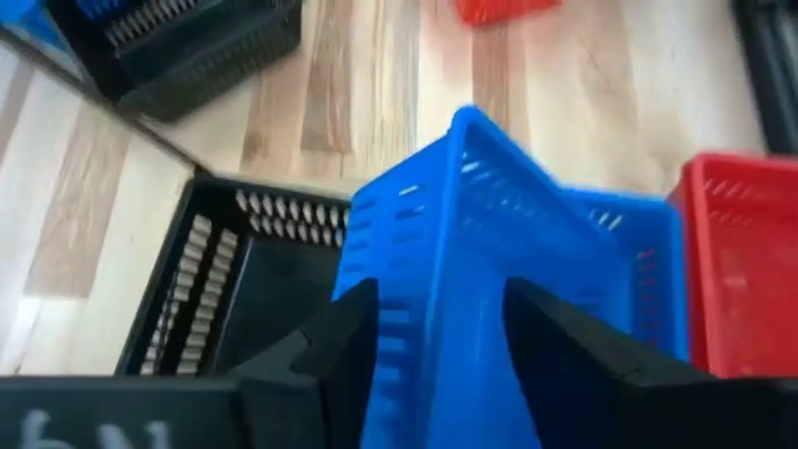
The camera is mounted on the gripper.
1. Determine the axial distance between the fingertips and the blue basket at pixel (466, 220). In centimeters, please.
4.5 cm
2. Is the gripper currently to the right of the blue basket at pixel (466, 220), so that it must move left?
no
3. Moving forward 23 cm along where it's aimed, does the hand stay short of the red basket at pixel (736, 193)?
no
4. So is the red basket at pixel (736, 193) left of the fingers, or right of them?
right
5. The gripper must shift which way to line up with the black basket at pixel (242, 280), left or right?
left
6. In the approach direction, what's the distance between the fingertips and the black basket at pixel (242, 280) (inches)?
4.4 in
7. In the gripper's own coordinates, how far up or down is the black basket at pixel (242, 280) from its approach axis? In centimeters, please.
5.6 cm down
